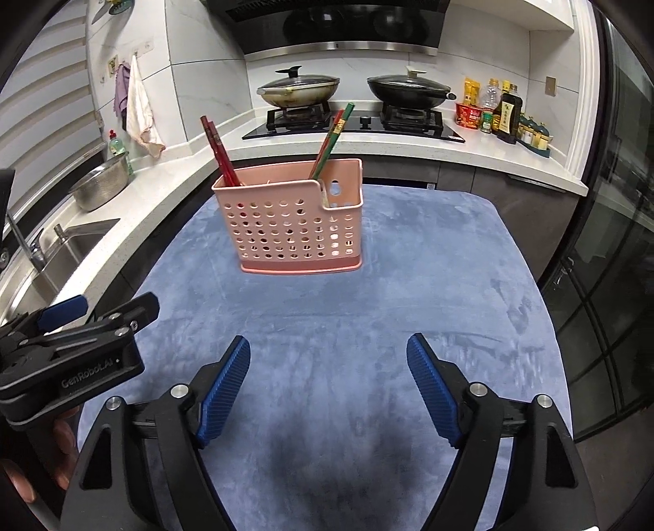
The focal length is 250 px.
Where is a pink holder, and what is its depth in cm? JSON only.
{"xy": [292, 221], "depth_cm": 30.5}
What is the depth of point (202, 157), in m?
0.669
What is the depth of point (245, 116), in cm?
100.5
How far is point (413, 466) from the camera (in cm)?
18.3
